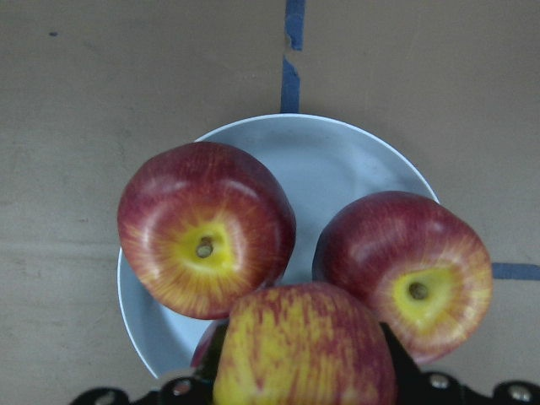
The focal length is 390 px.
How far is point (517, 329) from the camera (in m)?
0.24
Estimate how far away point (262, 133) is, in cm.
20.0
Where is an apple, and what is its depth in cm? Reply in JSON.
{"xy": [394, 248], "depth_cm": 15.8}
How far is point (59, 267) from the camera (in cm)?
22.7
